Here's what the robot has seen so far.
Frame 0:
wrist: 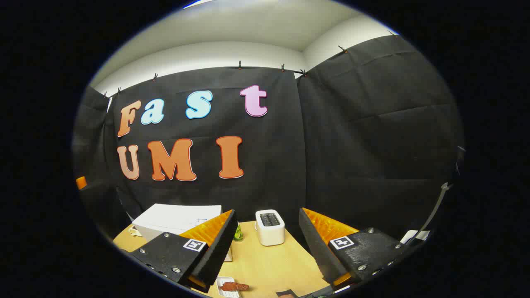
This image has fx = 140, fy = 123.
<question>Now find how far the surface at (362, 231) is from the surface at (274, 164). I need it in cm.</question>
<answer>85.8 cm</answer>
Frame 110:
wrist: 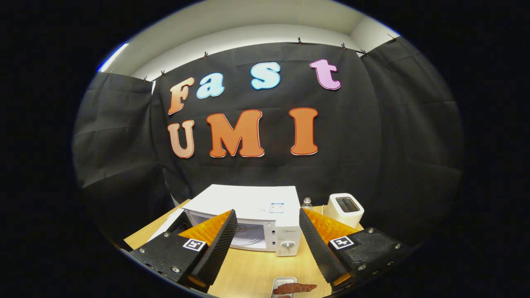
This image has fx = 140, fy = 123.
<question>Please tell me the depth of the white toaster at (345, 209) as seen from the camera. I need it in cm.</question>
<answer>45.6 cm</answer>
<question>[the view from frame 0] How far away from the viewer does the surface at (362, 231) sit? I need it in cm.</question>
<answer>6.4 cm</answer>
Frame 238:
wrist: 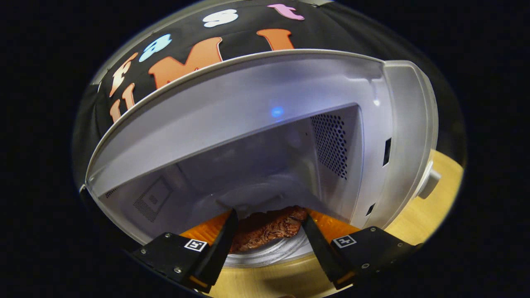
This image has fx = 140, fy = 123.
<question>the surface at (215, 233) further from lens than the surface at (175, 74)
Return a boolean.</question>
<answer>false</answer>
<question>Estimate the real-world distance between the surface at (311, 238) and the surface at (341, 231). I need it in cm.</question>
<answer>3.4 cm</answer>
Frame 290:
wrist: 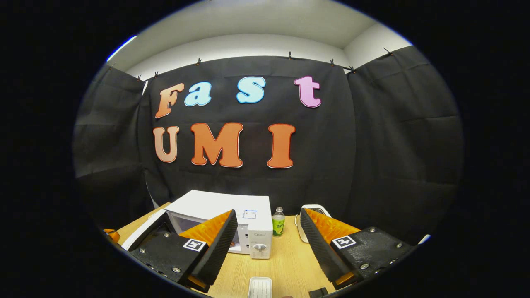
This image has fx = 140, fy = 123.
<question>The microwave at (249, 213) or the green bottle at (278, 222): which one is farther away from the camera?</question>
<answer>the green bottle</answer>
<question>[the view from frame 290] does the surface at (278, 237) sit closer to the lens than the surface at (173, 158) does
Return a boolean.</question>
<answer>true</answer>
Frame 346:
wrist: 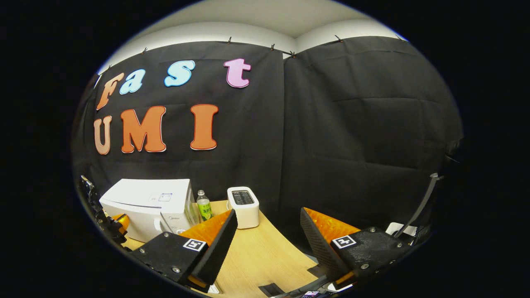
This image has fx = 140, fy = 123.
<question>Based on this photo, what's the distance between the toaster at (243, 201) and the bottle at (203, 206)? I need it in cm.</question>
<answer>18.8 cm</answer>
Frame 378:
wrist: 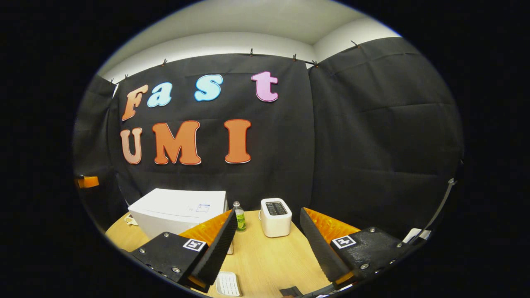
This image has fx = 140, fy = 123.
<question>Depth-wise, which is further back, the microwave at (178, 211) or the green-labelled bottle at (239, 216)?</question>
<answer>the green-labelled bottle</answer>
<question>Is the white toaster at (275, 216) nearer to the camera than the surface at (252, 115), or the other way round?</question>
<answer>the white toaster at (275, 216)</answer>
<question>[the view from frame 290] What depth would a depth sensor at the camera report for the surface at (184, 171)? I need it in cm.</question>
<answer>82.9 cm</answer>
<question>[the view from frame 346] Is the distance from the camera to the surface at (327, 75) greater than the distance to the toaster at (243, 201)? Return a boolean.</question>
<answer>true</answer>
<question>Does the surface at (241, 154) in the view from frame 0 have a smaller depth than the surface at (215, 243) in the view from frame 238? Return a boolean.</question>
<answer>false</answer>
